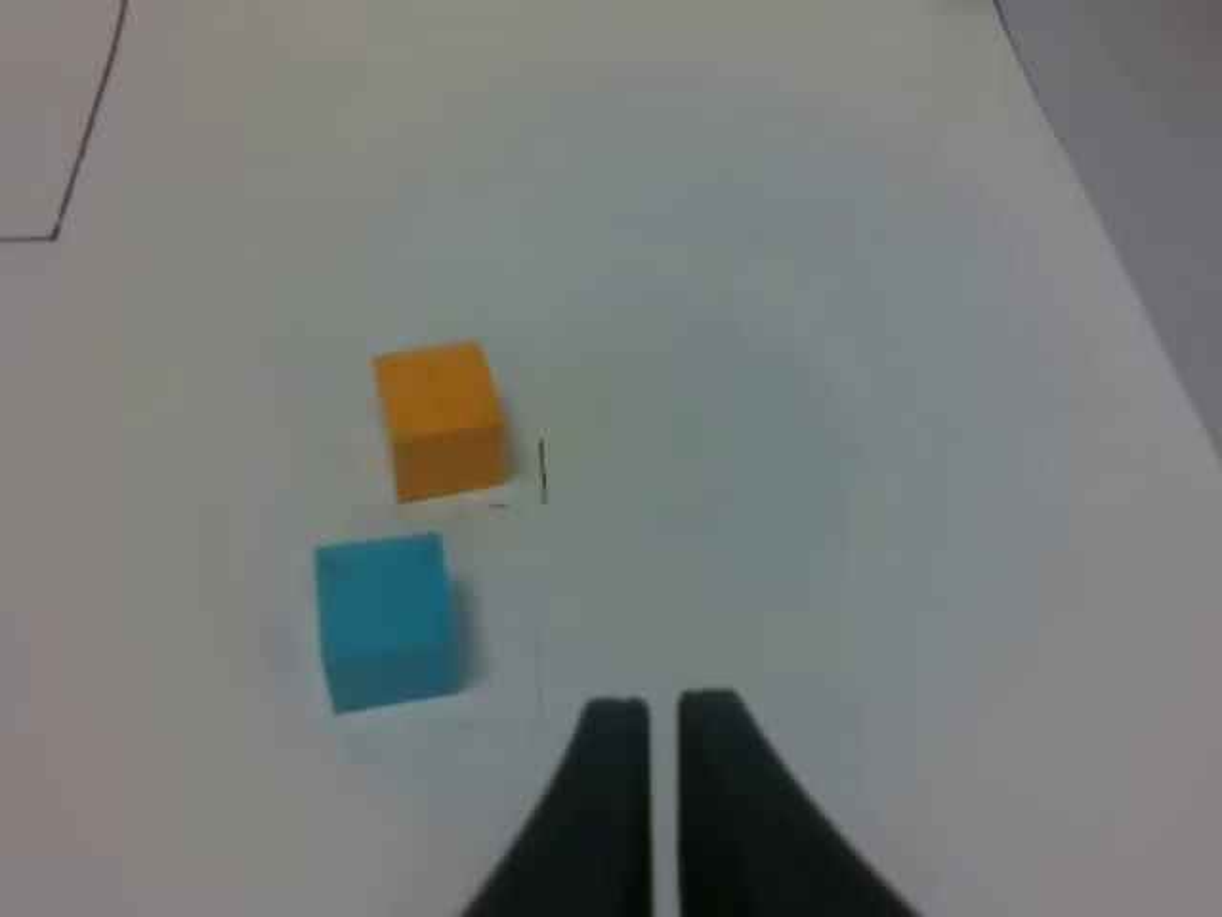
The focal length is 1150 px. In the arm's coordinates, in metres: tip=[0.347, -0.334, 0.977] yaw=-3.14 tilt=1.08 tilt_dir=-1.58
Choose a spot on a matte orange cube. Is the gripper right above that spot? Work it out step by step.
Matte orange cube: pixel (442, 417)
Spot straight below the gripper: below the picture
Gap right in the picture ≈ -0.060 m
Gap up in the picture ≈ 0.219 m
Picture right, in the arm's axes = (cos(yaw), sin(yaw)) = (cos(-3.14), sin(-3.14)) = (-1.000, -0.002)
Picture up, in the arm's axes = (-sin(yaw), cos(yaw)) = (0.002, -1.000)
Move = gap right × picture right + gap up × picture up = -0.060 × (-1.000, -0.002) + 0.219 × (0.002, -1.000) = (0.060, -0.219) m
New position = tip + move = (0.347, -0.334) + (0.060, -0.219) = (0.407, -0.553) m
Distance to move = √(0.060² + (-0.219)²) = 0.227 m
Lined up (within 0.02 m)? 0.227 ≥ 0.02, so no
